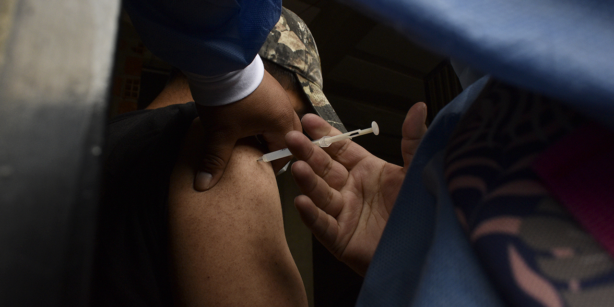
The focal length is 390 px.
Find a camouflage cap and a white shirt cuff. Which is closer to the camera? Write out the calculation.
Camouflage cap: at (300, 61), depth ≈ 53.2 cm
White shirt cuff: at (226, 85), depth ≈ 34.9 cm
Compare the depths: 34.9 < 53.2
Answer: white shirt cuff
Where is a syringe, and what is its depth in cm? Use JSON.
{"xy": [322, 142], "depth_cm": 36.6}
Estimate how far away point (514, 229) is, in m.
0.14
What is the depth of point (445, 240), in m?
0.16
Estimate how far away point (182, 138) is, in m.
0.41
